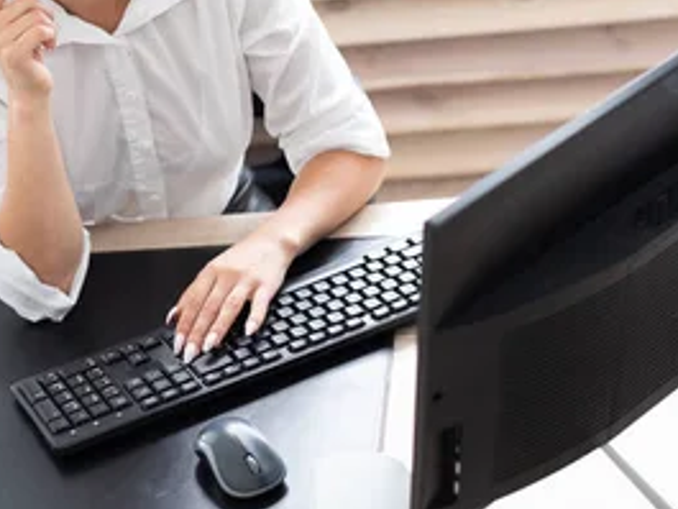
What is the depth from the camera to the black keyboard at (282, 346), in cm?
135.5
